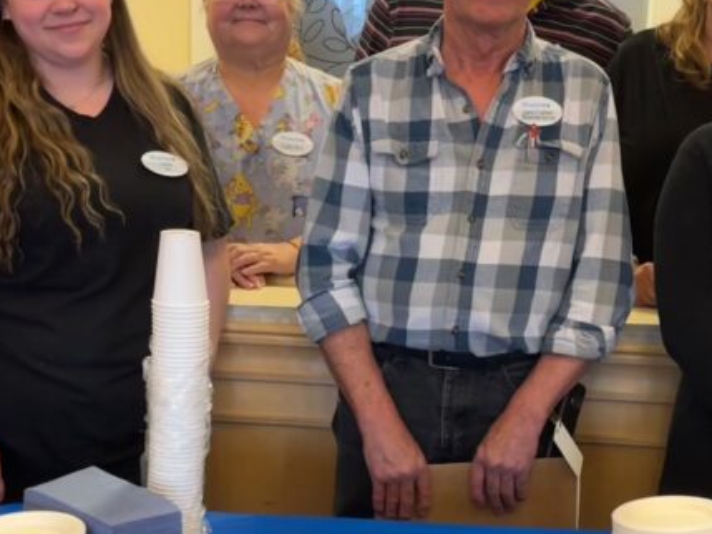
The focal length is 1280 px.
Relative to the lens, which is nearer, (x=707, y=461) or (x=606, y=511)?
(x=707, y=461)

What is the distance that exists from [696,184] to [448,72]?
388 millimetres

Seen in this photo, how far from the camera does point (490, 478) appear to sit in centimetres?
174

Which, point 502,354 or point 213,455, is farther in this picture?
point 213,455

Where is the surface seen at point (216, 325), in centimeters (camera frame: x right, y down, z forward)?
(-21, 9, 195)

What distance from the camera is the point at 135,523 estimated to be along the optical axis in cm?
131

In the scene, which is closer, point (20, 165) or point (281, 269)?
point (20, 165)

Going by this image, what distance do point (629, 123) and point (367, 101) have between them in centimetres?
64

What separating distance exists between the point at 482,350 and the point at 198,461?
53cm

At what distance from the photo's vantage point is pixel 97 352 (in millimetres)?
1723

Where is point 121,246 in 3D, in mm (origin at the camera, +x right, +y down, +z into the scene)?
(-309, -25, 1722)

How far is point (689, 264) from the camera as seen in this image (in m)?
1.71

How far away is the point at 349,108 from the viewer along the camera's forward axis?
187cm

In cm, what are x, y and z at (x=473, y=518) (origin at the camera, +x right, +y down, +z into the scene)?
(17, 36, 181)

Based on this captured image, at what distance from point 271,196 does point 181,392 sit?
44.8 inches

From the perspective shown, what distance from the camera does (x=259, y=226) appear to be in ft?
8.20

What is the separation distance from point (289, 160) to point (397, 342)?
0.76 m

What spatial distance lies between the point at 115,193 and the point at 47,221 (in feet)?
0.31

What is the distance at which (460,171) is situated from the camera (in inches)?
71.8

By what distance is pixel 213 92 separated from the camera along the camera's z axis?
259cm

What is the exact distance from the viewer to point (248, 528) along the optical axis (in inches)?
59.2
